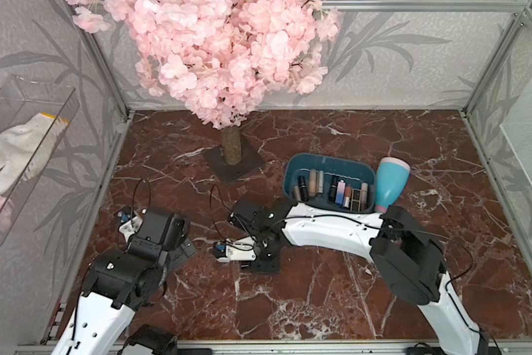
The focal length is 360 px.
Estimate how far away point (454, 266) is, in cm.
89.5
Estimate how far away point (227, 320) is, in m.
0.81
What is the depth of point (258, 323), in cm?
81.3
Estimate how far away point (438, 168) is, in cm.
108.5
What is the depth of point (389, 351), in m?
0.79
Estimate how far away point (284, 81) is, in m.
0.76
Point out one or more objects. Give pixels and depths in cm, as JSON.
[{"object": "white work glove", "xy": [17, 153], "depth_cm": 68.6}, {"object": "pink cherry blossom tree", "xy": [253, 21], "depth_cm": 67.5}]
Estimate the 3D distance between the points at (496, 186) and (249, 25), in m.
0.89
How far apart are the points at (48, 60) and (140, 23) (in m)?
0.44
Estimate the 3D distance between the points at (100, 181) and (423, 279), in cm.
96.0
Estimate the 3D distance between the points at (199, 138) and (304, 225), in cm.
63.2
